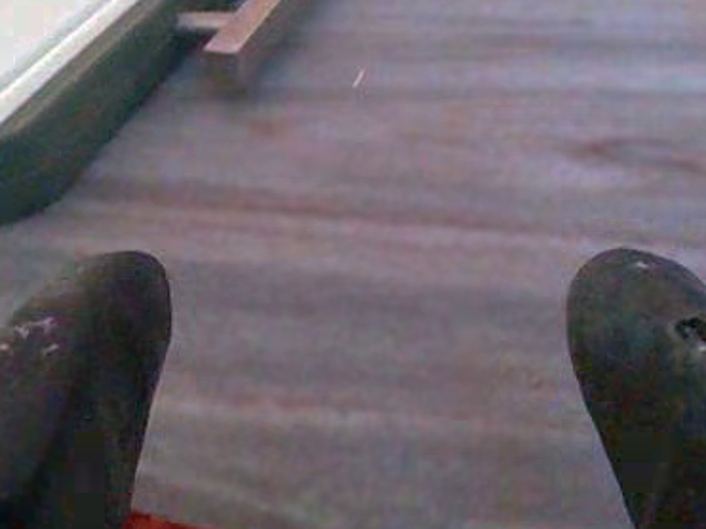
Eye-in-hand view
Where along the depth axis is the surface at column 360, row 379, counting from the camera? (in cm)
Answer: 14.9 cm from the camera.
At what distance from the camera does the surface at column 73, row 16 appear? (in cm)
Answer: 23.2 cm from the camera.
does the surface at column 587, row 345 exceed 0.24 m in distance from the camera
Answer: nope
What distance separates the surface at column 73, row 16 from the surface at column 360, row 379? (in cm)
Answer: I get 15.5 cm.
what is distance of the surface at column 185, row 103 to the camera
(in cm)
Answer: Close to 22.8 cm.
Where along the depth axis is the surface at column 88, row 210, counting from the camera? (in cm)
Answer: 19.2 cm, roughly.
